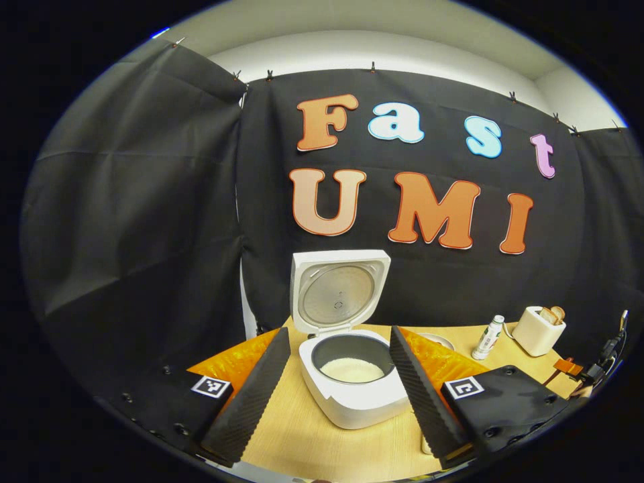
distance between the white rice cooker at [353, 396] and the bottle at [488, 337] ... 48.9 cm
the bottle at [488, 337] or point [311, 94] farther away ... Point [311, 94]
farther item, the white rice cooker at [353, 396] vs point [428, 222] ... Point [428, 222]
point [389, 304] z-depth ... 86.2 cm
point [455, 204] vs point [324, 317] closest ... Point [324, 317]
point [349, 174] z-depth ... 80.9 cm
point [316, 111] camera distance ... 79.3 cm
